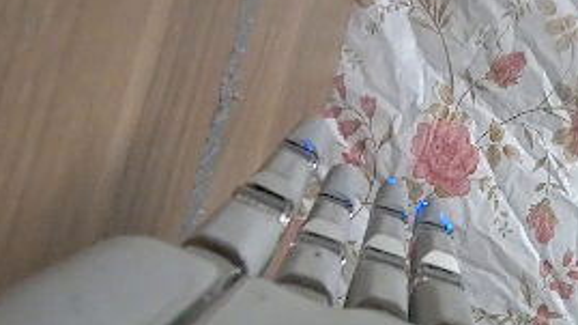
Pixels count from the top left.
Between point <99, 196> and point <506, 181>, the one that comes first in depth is point <99, 196>.
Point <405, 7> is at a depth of 55 centimeters.
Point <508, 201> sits 50 centimeters from the camera.
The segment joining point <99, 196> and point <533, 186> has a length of 44 centimeters.
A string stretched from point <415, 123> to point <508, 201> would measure 13 centimeters.
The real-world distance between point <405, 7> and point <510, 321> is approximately 35 centimeters.
